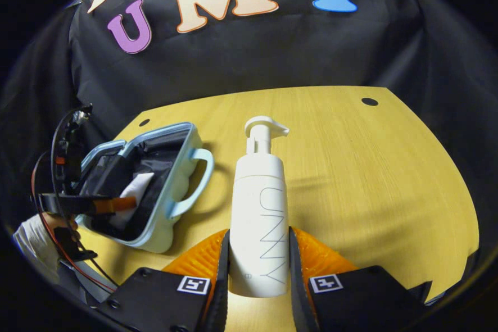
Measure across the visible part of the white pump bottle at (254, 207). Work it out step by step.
Actual size ≈ 4.2 cm
Endpoints: (231, 207), (286, 207)
Apparent size = 286 - 231 = 55 px
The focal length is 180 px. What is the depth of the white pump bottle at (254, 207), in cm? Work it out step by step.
Distance = focal length × actual size / apparent size = 180 × 4.2 / 55 = 13.7 cm
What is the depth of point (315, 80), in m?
0.636
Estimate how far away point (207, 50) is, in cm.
56.3
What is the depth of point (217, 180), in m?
0.372
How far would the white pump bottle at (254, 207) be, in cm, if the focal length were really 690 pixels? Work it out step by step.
Distance = focal length × actual size / apparent size = 690 × 4.2 / 55 = 52.7 cm
